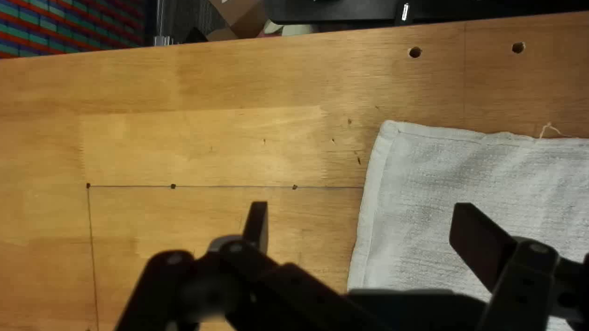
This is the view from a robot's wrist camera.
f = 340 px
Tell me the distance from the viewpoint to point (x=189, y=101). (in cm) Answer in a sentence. The photo places point (x=189, y=101) at a depth of 35.2 centimetres.
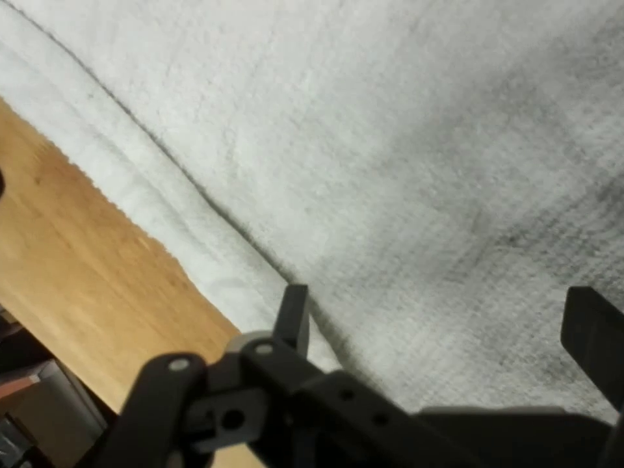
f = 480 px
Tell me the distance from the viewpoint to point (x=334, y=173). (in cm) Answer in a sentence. The photo places point (x=334, y=173) at a depth of 19.3 centimetres.
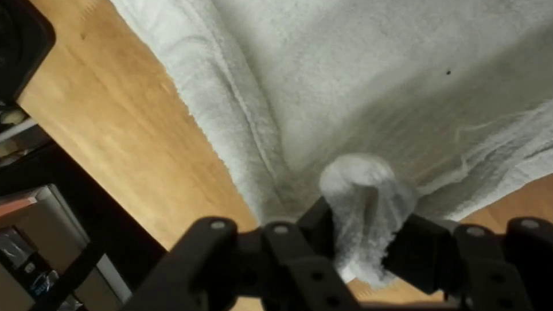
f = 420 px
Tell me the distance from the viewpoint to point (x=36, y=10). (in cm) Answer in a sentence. The photo places point (x=36, y=10) at a depth of 27.4 centimetres.
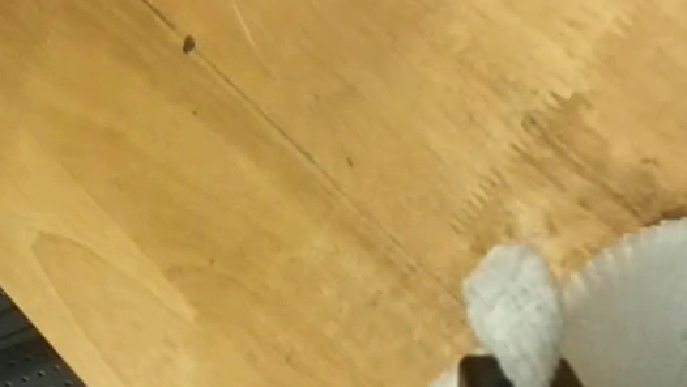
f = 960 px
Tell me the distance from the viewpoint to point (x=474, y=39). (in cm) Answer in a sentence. The photo places point (x=474, y=39) at a depth of 29.2 centimetres.
